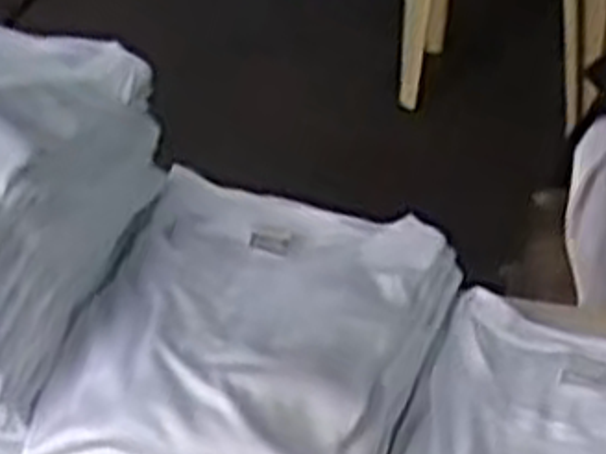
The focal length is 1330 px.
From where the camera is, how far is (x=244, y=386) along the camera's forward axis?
778 millimetres

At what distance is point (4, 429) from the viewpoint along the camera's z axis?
2.609ft

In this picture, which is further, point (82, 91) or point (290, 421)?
point (82, 91)

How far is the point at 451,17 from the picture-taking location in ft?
9.485

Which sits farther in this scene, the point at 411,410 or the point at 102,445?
the point at 411,410

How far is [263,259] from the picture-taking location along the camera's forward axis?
0.894 m

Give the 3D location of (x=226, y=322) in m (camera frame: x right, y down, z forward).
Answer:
(-0.046, 0.058, 0.825)

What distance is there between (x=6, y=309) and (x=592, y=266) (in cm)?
69.1

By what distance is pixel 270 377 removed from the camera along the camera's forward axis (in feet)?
2.576

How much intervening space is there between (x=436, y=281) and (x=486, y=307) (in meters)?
0.058

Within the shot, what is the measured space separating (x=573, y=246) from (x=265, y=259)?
0.496 metres

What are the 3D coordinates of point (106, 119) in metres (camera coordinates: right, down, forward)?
(-0.125, -0.070, 0.878)

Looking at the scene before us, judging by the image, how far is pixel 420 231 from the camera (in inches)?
36.32

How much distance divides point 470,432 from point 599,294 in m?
0.521

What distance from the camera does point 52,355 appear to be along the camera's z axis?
83.3 centimetres

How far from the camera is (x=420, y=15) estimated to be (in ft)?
9.540

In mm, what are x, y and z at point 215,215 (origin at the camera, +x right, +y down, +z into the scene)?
(-60, -8, 939)

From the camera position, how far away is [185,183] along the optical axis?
0.950 m

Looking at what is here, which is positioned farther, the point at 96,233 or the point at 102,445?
the point at 96,233

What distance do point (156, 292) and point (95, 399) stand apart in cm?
10.2

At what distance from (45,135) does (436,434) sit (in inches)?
12.08
